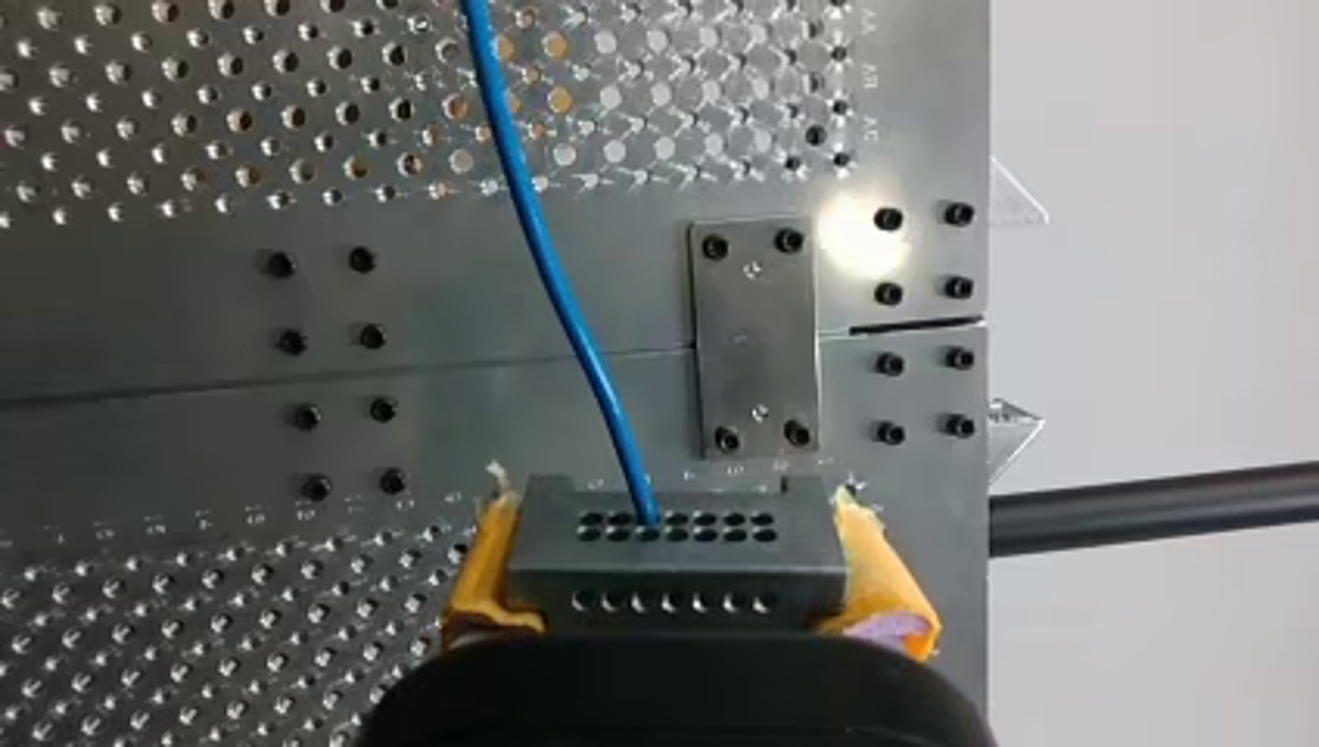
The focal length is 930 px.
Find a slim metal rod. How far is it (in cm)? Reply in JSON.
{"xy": [1202, 505], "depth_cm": 45.8}
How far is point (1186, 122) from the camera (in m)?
0.405
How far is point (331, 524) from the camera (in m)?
0.390
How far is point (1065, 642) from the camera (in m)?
0.464
